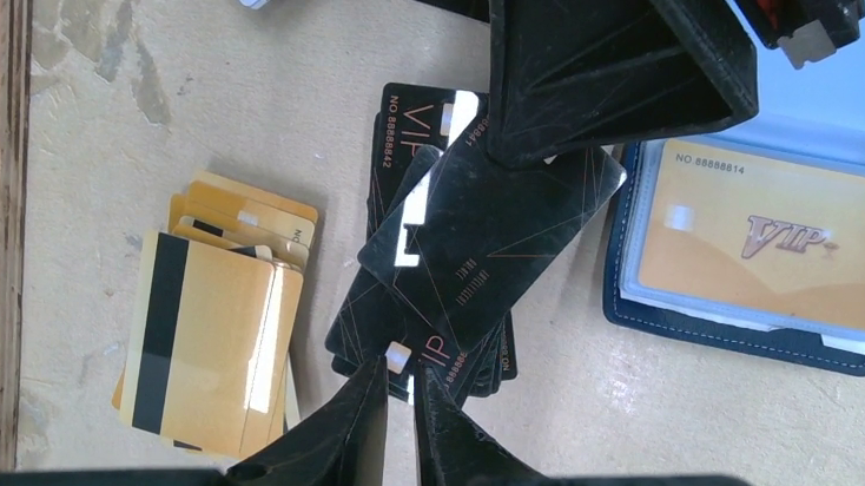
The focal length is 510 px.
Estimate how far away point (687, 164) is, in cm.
18.1
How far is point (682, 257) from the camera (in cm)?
18.0
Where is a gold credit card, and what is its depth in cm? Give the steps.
Pixel: (770, 238)
Opposite edges: (755, 309), (784, 160)
Apparent size = √((784 − 755)² + (309 − 160)²) = 152 px
Physical size ≈ 5.4 cm
Distance from the camera = focal length × physical size ÷ apparent size = 510 × 5.4 ÷ 152 = 18.1 cm
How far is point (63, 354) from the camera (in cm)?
23.8
